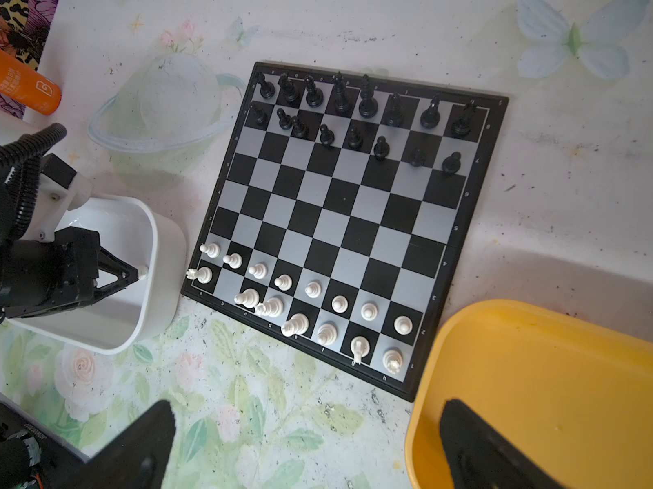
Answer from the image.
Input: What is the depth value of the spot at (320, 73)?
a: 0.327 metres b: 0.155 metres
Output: a
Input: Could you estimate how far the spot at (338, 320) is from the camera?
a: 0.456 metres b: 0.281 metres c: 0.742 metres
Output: b
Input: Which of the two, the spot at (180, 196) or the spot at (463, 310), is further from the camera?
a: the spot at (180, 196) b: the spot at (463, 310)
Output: a
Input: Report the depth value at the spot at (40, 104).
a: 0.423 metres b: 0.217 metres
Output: a
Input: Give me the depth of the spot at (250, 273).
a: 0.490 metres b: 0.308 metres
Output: b
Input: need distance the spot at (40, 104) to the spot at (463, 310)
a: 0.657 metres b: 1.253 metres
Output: a
